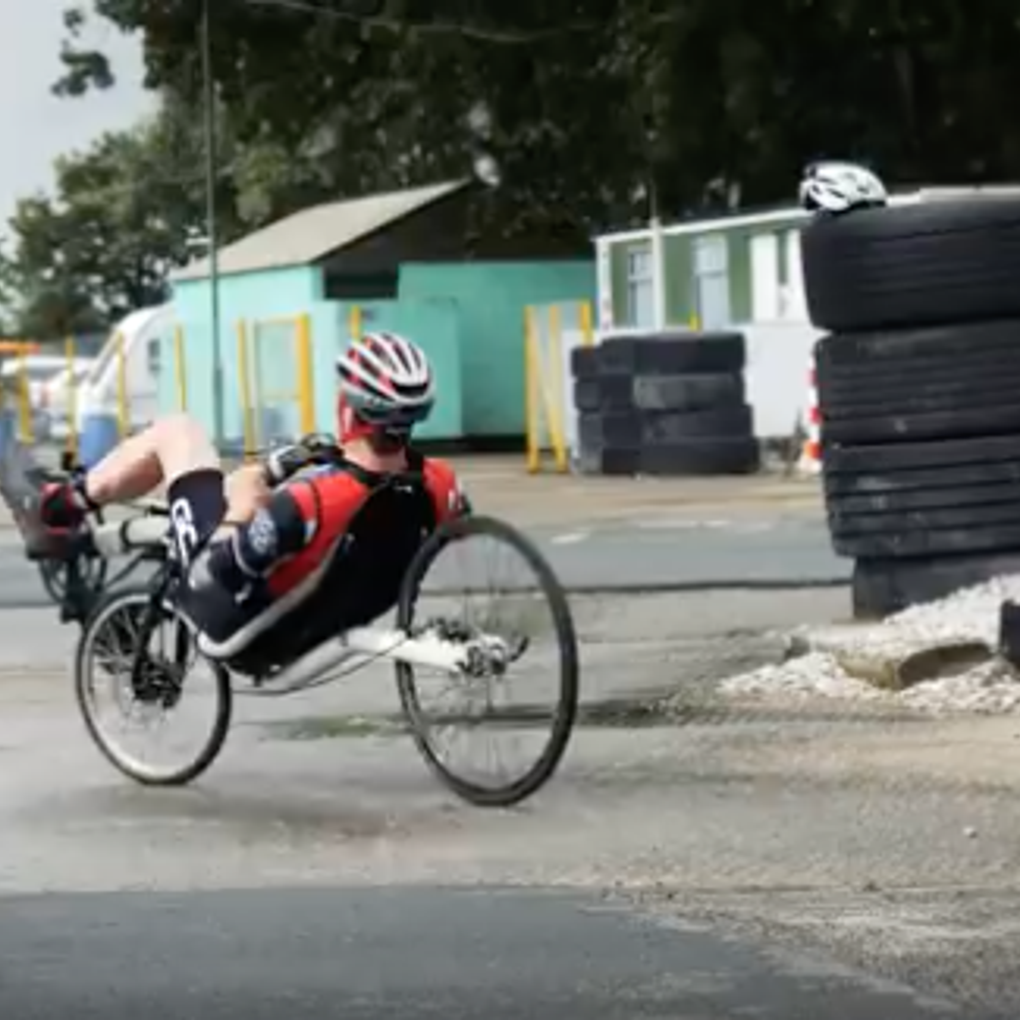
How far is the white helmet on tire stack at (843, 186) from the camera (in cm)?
1372.7
